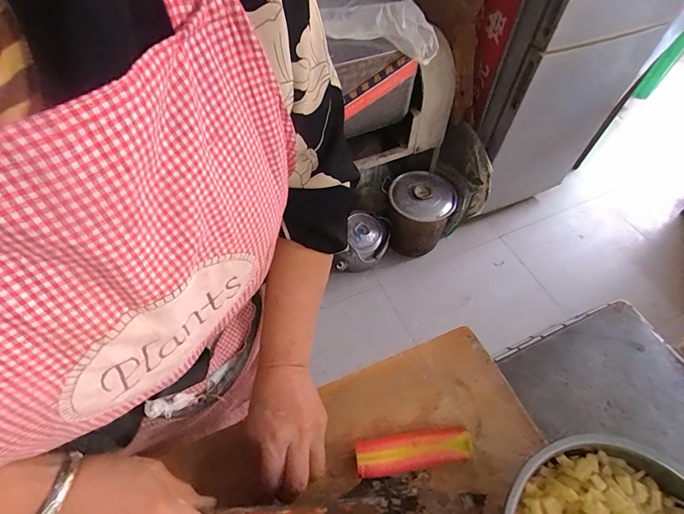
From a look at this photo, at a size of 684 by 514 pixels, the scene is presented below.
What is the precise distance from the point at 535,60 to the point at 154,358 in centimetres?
124.7

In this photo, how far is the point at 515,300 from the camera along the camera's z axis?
1547 mm

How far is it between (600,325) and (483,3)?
104.1cm

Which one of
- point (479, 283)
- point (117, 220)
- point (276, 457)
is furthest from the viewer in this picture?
point (479, 283)

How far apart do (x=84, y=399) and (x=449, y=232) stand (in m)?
1.62

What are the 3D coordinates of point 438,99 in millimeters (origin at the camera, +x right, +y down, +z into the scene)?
(339, -550, 1285)

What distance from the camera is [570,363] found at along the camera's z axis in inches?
19.81

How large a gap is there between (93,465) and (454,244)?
5.412 feet

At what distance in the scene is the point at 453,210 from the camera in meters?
1.41

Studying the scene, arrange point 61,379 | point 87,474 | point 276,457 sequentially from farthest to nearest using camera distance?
point 276,457, point 87,474, point 61,379

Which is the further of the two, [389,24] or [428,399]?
[389,24]

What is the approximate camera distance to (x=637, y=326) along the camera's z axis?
21.39 inches

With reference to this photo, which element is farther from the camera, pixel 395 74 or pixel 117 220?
pixel 395 74

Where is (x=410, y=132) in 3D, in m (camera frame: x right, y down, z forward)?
(0.252, -0.455, 1.344)

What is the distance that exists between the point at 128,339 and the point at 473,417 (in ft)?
1.29

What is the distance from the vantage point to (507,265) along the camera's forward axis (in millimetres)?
1614

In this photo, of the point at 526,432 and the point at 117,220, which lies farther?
the point at 526,432

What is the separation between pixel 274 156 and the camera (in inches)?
9.47

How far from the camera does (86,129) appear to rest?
0.14 m

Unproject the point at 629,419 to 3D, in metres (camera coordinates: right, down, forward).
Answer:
(0.368, 0.208, 0.470)

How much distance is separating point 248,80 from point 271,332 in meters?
0.25

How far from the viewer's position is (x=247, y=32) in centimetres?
19.0

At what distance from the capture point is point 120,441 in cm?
31.4
